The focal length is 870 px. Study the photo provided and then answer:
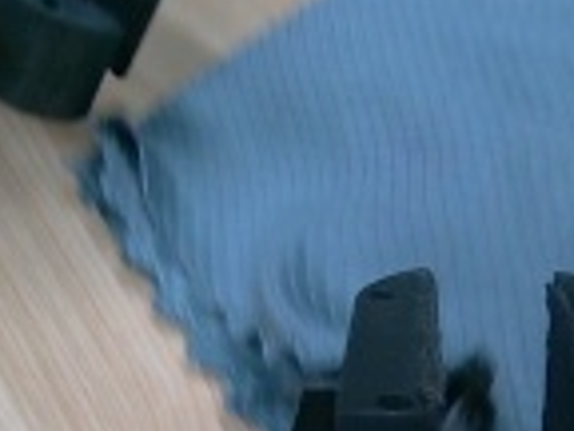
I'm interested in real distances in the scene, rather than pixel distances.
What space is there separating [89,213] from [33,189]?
0.016 m

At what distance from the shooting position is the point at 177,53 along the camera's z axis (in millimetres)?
219

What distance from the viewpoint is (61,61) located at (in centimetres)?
16.1

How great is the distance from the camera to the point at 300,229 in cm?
16.5

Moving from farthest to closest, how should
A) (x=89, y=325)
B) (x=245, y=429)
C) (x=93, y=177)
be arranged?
1. (x=93, y=177)
2. (x=89, y=325)
3. (x=245, y=429)

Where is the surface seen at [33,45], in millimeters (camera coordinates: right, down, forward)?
(-42, -28, 160)

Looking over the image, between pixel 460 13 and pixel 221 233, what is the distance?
75 millimetres

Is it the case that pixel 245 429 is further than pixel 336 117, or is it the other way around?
pixel 336 117

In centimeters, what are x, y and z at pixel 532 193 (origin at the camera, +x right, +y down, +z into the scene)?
(4.7, -0.4, 16.2)

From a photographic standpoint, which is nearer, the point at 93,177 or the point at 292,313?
the point at 292,313

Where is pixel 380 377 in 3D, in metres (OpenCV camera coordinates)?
(0.008, 0.014, 0.074)

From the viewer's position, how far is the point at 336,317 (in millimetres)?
148

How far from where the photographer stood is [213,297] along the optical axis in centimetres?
16.4

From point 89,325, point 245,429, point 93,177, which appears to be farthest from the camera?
point 93,177

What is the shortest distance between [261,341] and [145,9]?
0.224ft

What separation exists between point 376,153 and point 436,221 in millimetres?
24

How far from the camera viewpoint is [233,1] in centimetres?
22.9

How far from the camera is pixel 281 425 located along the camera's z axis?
14.1 cm

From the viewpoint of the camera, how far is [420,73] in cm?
18.8

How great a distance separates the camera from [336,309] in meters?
0.148

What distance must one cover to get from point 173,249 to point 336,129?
0.041 metres

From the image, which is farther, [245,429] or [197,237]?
[197,237]

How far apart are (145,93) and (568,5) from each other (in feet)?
0.323
